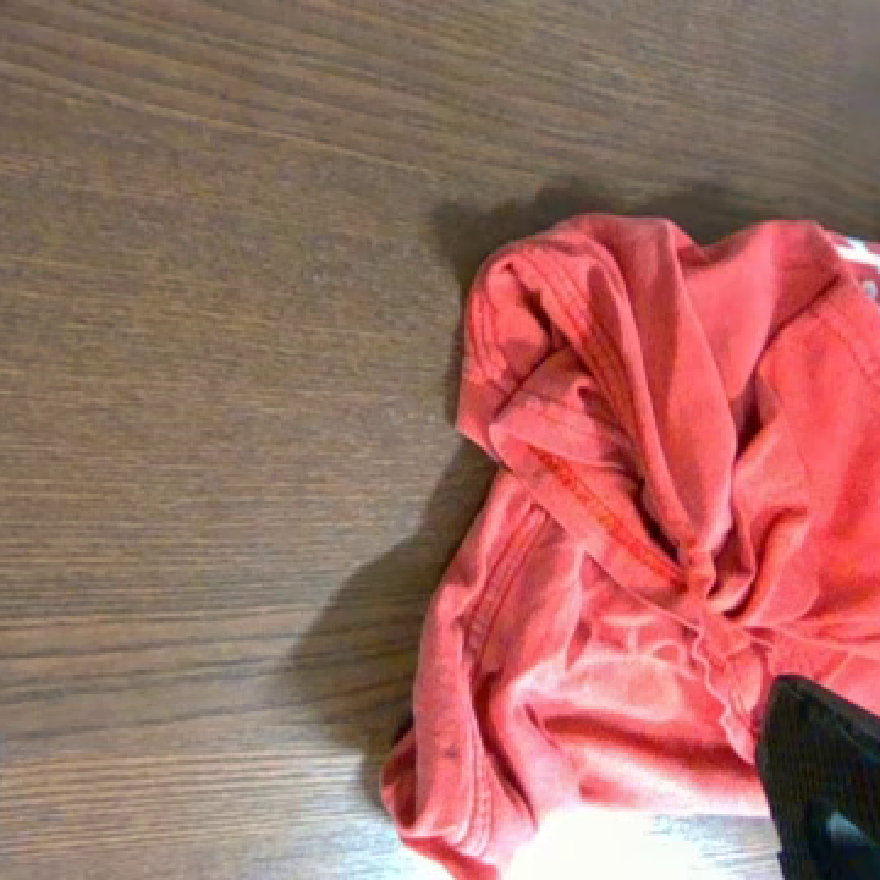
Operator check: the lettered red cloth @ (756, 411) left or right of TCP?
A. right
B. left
A
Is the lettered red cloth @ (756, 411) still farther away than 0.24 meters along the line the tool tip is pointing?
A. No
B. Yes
A
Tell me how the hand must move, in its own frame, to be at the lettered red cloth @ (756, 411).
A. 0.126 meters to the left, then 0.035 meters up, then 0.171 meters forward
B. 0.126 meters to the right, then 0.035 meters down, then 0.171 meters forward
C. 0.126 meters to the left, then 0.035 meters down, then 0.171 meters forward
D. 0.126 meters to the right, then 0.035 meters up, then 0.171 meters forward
B
